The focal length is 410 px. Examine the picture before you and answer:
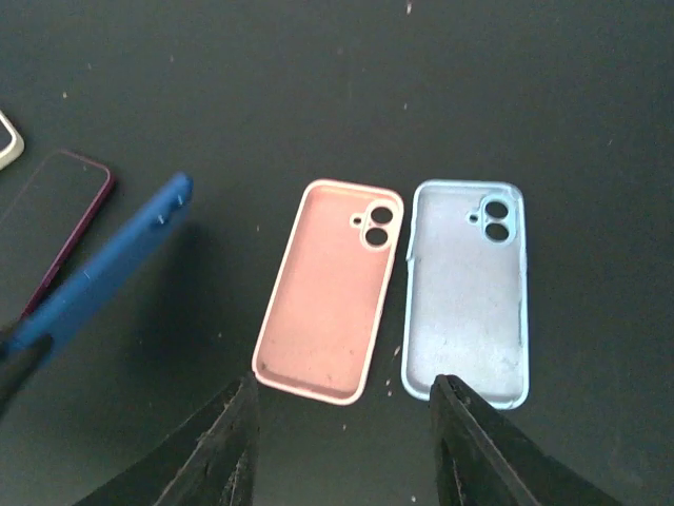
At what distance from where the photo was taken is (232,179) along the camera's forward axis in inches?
13.08

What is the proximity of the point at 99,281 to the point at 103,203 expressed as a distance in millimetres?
130

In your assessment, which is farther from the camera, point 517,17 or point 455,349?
point 517,17

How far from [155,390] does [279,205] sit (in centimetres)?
15.9

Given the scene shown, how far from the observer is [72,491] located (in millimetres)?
264

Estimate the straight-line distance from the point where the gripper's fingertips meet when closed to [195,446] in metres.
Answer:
0.040

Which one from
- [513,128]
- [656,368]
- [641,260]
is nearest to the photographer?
[656,368]

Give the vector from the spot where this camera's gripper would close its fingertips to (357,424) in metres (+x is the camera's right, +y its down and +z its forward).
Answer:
(0.013, 0.073, 0.162)

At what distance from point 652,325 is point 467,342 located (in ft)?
0.382

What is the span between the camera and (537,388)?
252 mm

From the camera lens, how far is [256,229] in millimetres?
314

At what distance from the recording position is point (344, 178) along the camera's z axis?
320 mm

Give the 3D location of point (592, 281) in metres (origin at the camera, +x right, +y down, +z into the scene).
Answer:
(0.172, 0.018, 0.270)

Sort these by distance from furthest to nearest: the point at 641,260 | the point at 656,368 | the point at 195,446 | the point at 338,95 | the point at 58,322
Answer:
the point at 338,95 > the point at 641,260 > the point at 656,368 > the point at 58,322 > the point at 195,446

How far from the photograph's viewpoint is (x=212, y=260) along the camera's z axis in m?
0.309

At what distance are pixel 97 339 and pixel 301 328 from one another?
15.2 centimetres

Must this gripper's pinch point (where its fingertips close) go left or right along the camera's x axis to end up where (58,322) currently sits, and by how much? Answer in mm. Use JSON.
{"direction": "left", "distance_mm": 150}

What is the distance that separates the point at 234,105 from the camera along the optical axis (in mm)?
359

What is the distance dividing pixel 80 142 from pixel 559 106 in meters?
0.407

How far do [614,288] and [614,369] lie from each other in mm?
53

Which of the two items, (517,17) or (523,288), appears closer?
(523,288)

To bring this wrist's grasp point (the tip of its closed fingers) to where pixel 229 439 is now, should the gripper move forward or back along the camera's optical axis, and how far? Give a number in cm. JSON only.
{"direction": "back", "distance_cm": 2.9}

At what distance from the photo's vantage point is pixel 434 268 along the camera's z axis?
282 mm

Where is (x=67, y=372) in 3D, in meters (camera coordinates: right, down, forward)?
(-0.190, 0.085, 0.293)

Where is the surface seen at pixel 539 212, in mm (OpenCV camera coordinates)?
(147, -30, 292)

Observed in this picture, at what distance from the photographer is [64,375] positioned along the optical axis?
0.292 m

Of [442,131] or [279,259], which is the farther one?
[442,131]
